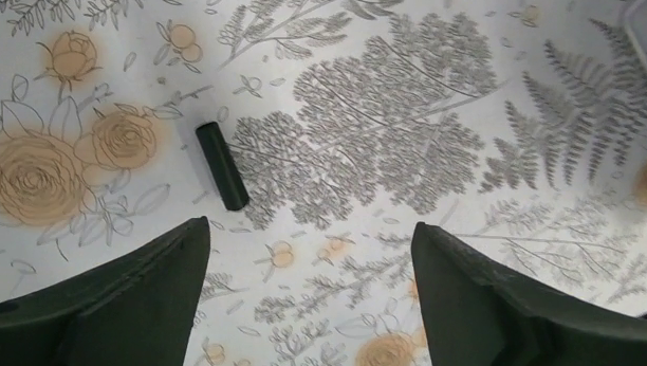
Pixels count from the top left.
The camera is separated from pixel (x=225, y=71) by 20.2 cm.
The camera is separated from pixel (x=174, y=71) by 19.6 cm.
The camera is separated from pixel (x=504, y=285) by 9.6 cm.
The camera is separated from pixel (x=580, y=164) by 28.0 cm.
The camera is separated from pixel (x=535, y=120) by 25.9 cm.
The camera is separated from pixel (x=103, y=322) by 7.8 cm.
